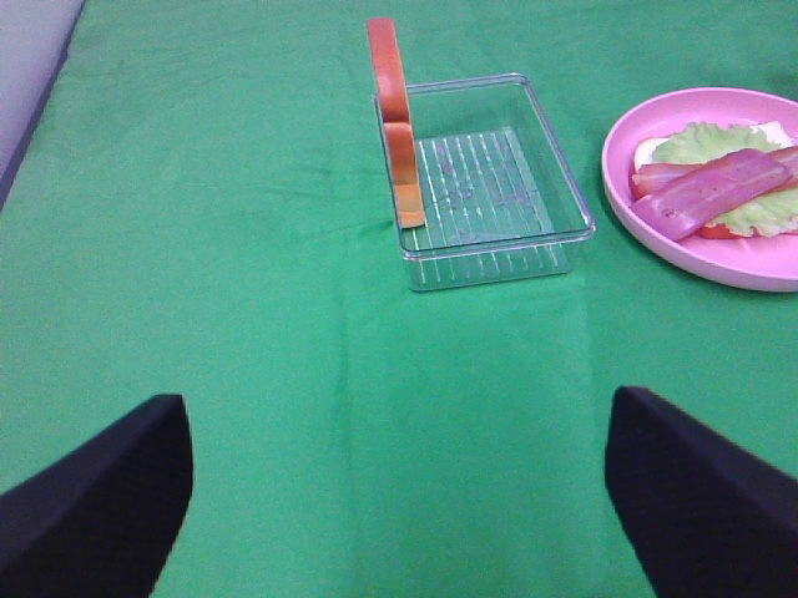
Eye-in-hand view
- The gripper must shift which way to line up with the plate at 761,264, left or right?
= right
- How far past the fingertips, in the pointing direction, is the plate at 761,264 (millimetres)? Just the number.
= 308
